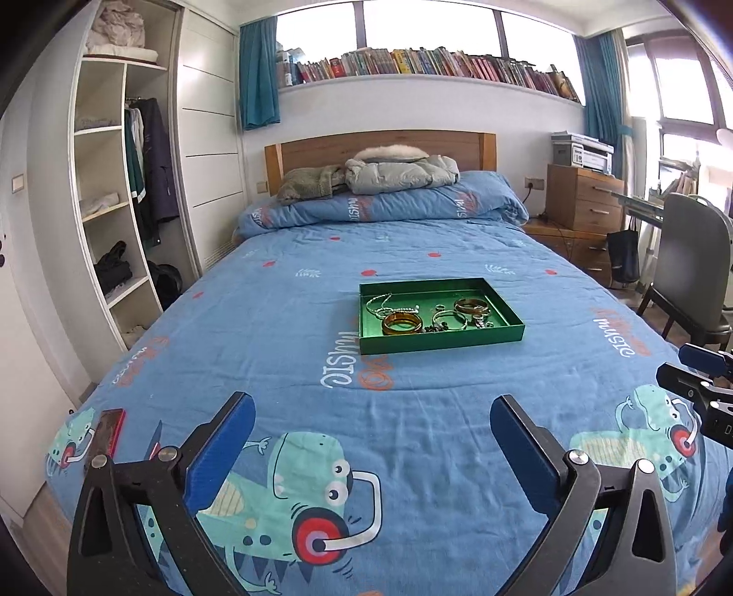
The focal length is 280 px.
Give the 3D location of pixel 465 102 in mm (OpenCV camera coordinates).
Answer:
(626, -1408, 1437)

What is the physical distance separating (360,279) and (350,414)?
440 mm

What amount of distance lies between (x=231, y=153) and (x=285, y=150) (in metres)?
0.388

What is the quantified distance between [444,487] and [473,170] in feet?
6.139

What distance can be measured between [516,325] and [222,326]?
0.619 metres

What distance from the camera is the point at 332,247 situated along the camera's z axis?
1032 mm

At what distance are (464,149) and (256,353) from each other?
176.8 centimetres

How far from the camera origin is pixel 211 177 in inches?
53.76

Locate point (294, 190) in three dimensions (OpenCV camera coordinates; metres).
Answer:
(-0.399, -0.623, 1.311)

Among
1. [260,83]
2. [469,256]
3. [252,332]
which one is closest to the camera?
[252,332]

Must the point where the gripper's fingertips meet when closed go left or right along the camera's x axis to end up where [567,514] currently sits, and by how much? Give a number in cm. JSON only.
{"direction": "right", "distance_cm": 4.8}

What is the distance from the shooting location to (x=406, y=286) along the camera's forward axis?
64.6 centimetres

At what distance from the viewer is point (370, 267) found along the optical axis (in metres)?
0.825

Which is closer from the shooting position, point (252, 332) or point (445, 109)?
point (252, 332)

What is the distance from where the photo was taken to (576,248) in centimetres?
148.1

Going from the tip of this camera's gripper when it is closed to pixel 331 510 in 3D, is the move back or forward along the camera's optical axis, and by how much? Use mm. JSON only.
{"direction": "forward", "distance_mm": 122}

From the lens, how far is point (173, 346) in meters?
0.536

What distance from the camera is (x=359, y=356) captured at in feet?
1.524

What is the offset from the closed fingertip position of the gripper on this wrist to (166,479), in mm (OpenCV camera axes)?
(-57, 12, -78)

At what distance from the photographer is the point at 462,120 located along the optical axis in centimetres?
150.6

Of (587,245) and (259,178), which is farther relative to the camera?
(259,178)

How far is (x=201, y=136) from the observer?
1.178 metres

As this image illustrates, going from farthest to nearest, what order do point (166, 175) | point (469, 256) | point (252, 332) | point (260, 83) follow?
1. point (260, 83)
2. point (166, 175)
3. point (469, 256)
4. point (252, 332)

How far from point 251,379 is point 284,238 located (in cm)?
93.8

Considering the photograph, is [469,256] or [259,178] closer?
[469,256]

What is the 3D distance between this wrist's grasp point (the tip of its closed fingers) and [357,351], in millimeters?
351

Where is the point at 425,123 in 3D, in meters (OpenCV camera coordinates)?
(0.352, -1.250, 1.539)
